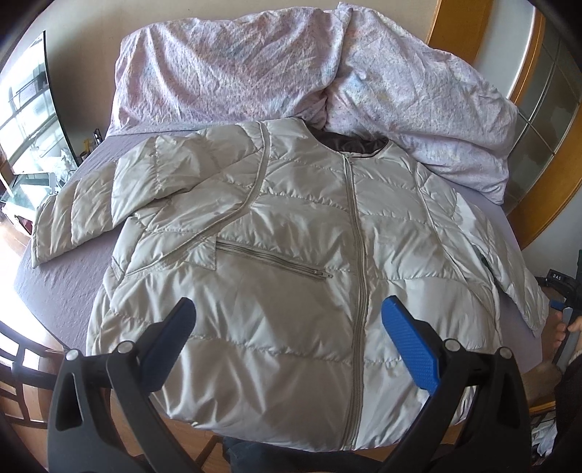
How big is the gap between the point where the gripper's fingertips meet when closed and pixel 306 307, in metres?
0.083

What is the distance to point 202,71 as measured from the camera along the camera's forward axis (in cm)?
34.7

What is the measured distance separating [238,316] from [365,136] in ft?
1.455

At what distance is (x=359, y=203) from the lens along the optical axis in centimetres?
32.9

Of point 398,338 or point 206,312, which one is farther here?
point 206,312

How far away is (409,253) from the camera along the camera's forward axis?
26.2 cm

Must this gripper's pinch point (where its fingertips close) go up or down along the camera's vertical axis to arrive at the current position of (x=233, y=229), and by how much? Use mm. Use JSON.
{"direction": "up", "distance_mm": 43}

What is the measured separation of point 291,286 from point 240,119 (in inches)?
15.13

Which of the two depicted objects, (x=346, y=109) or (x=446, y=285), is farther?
(x=346, y=109)

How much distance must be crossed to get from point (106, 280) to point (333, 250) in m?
0.271

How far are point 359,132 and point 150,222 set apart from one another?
432 mm

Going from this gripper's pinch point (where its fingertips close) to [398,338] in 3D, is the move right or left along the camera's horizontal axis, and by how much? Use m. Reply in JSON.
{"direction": "right", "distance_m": 0.051}

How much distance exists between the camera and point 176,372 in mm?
141

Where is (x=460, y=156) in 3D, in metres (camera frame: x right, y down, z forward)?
(0.425, -0.200, 0.408)

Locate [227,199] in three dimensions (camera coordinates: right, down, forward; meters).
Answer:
(-0.080, -0.049, 0.275)

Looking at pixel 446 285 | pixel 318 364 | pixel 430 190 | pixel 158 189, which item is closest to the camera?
pixel 318 364

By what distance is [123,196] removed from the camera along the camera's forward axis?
0.257 m

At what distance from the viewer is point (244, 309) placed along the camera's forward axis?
7.23 inches

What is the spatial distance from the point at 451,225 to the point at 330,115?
33.4 centimetres

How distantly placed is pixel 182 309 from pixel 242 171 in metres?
0.265

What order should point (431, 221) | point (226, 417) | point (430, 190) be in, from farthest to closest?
point (430, 190) → point (431, 221) → point (226, 417)

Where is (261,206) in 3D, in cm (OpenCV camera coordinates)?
(-3.4, -3.7, 26.9)

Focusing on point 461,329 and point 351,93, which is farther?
point 351,93

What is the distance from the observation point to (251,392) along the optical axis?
0.469 feet

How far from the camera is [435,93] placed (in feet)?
1.099

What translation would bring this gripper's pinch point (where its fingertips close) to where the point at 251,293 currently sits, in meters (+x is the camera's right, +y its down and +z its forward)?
(-0.034, 0.015, 0.062)

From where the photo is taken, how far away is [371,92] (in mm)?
378
